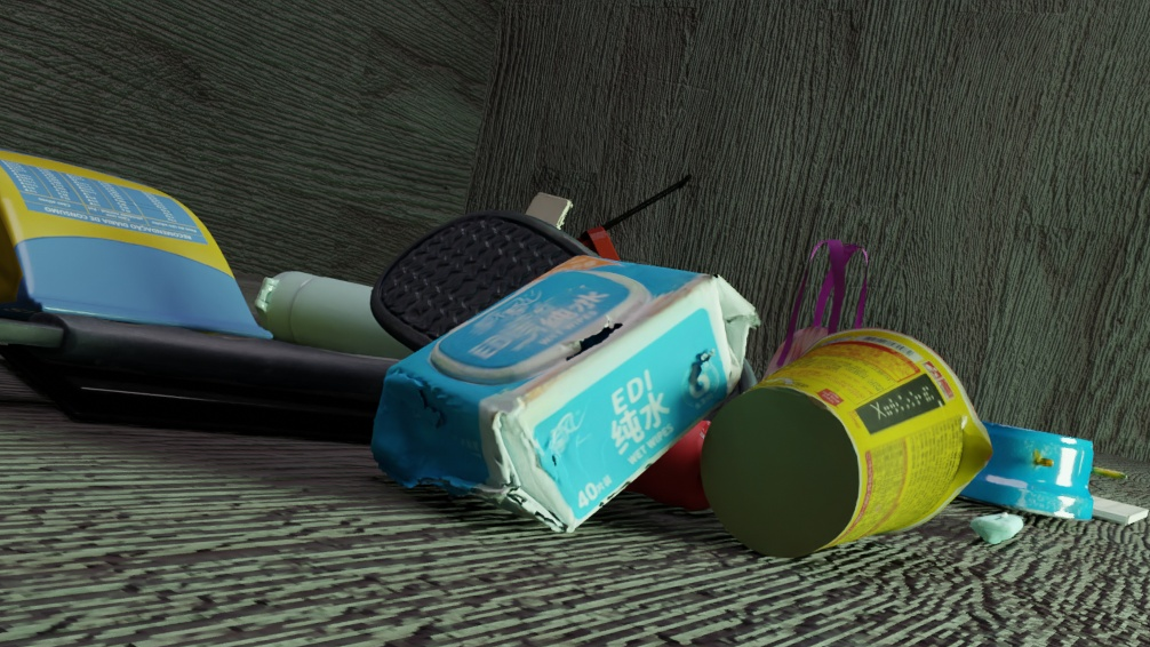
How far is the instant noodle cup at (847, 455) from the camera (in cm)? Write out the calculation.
Endpoints: (723, 526), (956, 376)
Actual size ≈ 11.9 cm
Size in pixels = √((956 - 723)² + (526 - 376)²) = 277 px
Focal length ≈ 1050 px
Depth = focal length × actual size / size in pixels = 1050 × 11.9 / 277 = 45.1 cm
